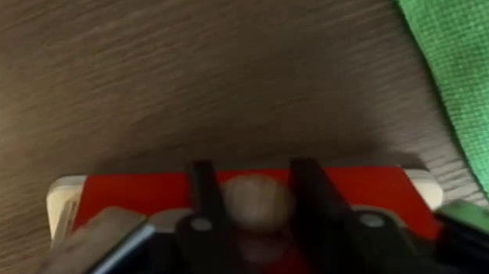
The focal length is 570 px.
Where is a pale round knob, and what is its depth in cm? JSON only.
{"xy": [258, 196], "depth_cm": 16.1}
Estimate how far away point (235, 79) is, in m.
0.209
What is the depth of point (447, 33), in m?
0.189
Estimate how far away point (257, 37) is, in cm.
20.1
